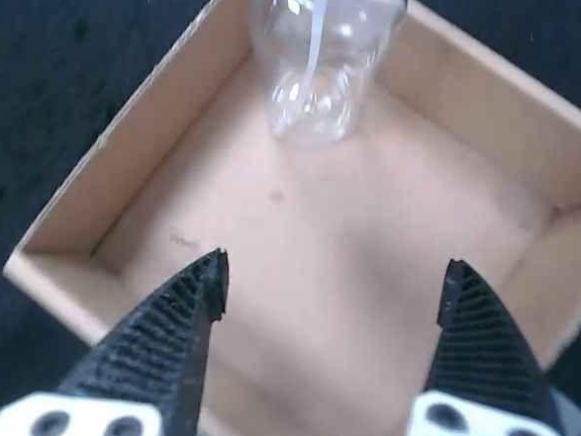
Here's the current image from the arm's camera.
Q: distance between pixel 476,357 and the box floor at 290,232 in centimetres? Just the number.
11.2
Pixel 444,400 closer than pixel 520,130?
Yes.
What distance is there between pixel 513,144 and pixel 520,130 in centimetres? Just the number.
1.1
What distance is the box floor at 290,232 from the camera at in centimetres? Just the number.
19.5
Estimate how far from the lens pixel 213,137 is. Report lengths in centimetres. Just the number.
19.9
